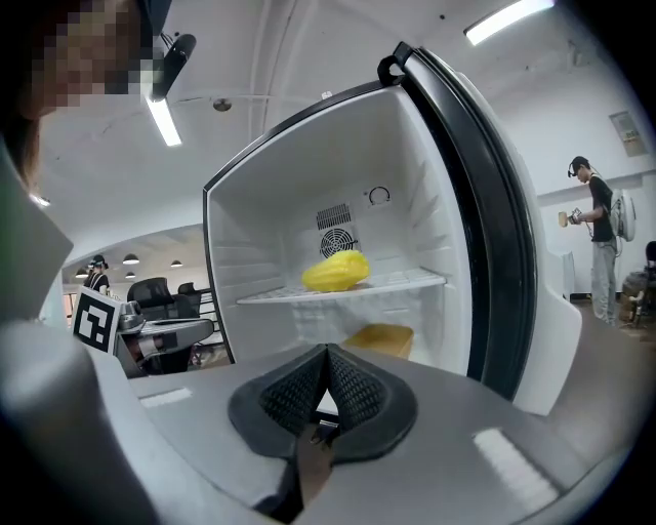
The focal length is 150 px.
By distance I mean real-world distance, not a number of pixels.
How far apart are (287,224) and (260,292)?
21.3 cm

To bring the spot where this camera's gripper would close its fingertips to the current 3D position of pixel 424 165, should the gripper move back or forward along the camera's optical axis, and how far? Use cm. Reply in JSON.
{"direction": "forward", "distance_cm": 4.0}

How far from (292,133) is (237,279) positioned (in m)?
0.298

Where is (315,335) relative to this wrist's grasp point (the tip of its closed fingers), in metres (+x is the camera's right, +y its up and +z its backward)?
(-0.031, -0.161, -0.324)

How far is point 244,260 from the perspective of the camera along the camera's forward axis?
13.21 inches

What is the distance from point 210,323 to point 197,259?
4.243m

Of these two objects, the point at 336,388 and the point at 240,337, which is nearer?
the point at 336,388

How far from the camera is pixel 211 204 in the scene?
27.5 cm

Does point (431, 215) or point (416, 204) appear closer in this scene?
point (431, 215)

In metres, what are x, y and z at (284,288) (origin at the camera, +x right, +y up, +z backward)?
(-0.122, -0.071, -0.420)

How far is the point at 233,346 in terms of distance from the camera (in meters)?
0.268

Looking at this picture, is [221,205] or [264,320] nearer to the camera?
[221,205]

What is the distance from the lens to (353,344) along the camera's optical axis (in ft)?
1.004

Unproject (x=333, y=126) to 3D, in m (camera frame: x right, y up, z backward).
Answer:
(0.008, 0.201, -0.184)

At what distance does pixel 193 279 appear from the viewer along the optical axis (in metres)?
3.036

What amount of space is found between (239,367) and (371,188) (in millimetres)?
400

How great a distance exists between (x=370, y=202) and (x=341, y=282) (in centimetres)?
24.4

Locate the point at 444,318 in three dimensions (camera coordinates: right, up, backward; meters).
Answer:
(0.151, -0.072, -0.167)

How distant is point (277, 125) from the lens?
0.190 m

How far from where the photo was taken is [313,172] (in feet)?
0.961

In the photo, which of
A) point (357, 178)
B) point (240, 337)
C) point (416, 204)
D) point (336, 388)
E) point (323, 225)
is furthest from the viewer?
point (323, 225)

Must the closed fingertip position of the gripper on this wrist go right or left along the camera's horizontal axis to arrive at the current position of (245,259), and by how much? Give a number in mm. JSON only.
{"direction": "left", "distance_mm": 187}

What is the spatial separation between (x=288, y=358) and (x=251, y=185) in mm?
328

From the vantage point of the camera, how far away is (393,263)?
33.7 cm

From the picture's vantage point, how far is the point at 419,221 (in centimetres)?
23.3

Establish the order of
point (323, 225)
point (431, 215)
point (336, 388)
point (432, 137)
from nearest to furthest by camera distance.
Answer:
point (336, 388) → point (432, 137) → point (431, 215) → point (323, 225)

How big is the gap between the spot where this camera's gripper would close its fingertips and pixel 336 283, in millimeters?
102
